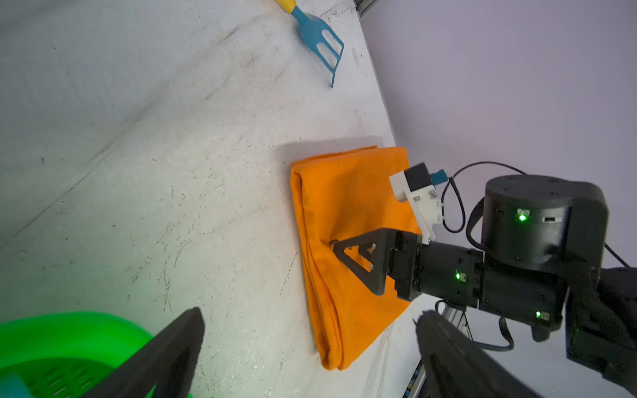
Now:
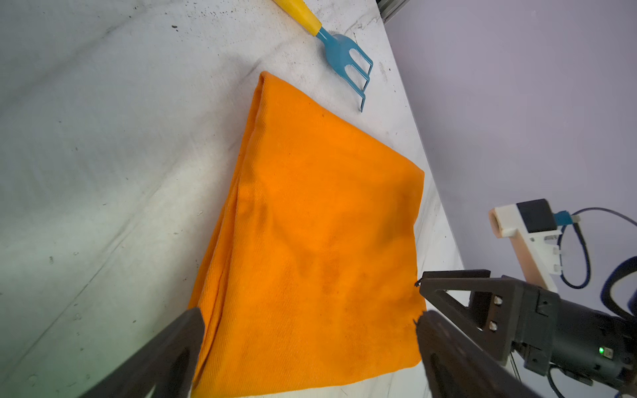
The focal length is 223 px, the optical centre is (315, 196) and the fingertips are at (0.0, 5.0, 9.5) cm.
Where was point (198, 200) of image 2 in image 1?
[174, 136]
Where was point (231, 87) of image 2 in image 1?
[210, 46]
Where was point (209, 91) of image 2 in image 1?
[190, 45]
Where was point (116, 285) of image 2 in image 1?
[99, 192]
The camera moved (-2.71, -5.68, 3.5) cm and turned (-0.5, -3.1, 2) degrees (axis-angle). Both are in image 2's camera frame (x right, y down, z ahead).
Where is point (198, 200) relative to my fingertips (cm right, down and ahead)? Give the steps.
Same point in image 1: (174, 136)
Lens distortion: small, but non-square pixels can throw off triangulation
Depth: about 19.1 cm
Right of the camera = (x - centre x) * depth / focal length = (198 - 315) * 19.1 / 223 = -10.0 cm
Down from the camera = (y - centre y) * depth / focal length = (200 - 196) * 19.1 / 223 = 0.3 cm
From the fingertips = (right, down, depth) - fingertips = (-10.0, 0.3, 19.1) - (0.0, 5.0, 9.5) = (-10.0, -4.7, 9.6) cm
Between the fingers? no
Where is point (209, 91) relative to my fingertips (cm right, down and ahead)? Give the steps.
Same point in image 1: (190, 45)
Lens distortion: small, but non-square pixels can throw off triangulation
Depth: about 21.0 cm
Right of the camera: about -10.0 cm
Down from the camera: about -9.3 cm
From the fingertips = (right, down, depth) - fingertips = (-10.0, -9.3, 21.0) - (0.0, 5.0, 9.5) = (-10.0, -14.3, 11.5) cm
Between the fingers? no
